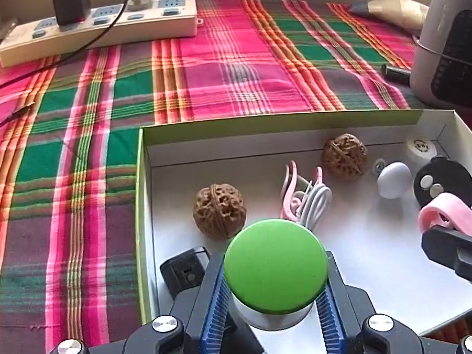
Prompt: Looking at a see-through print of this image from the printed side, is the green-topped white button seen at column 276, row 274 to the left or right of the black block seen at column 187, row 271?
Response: Right

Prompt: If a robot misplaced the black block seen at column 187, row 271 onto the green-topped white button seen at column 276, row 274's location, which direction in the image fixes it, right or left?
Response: Left

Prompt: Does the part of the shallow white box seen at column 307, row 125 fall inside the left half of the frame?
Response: No

